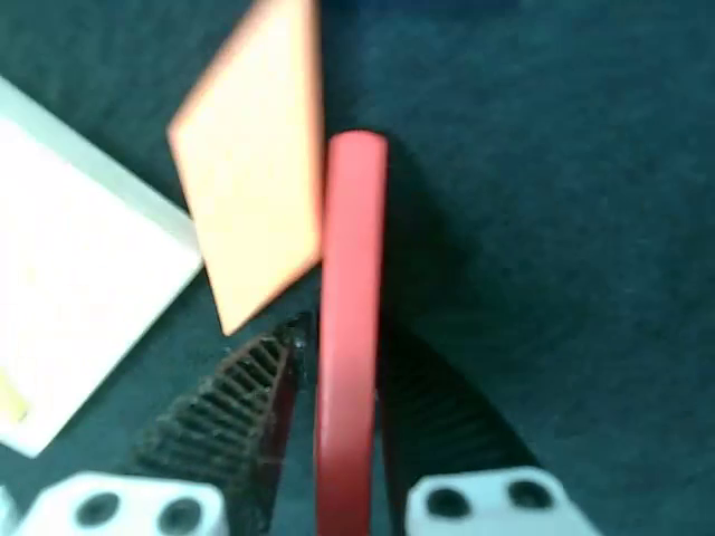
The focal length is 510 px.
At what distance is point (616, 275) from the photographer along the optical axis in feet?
0.359

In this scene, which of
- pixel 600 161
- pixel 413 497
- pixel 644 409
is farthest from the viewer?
pixel 644 409

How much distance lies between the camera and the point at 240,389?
4.00 inches

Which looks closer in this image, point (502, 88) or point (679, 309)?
point (502, 88)

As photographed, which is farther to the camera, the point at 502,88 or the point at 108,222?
the point at 108,222

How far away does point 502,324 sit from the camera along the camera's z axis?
0.397 feet

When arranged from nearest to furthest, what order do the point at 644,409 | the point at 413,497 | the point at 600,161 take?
1. the point at 413,497
2. the point at 600,161
3. the point at 644,409

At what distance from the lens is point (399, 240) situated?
0.112 metres

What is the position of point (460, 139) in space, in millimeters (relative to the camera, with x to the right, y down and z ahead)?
(21, -23, 97)

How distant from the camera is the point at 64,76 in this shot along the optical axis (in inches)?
3.94

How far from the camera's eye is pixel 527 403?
13.5cm

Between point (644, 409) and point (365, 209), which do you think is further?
point (644, 409)

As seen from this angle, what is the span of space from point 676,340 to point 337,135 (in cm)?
9.0

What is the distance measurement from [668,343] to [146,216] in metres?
0.121

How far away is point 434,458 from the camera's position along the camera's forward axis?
8.5 cm

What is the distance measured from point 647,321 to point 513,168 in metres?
0.050

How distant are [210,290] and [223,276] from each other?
0.061 ft

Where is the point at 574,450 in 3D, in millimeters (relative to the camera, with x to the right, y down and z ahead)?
(63, 53, 143)

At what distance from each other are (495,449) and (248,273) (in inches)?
2.31

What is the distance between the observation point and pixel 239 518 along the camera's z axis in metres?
0.079

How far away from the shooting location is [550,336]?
12.1 cm

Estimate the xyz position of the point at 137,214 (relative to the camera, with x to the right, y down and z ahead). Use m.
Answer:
(-0.046, -0.010, 0.109)

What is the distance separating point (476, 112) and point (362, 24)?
0.026 meters
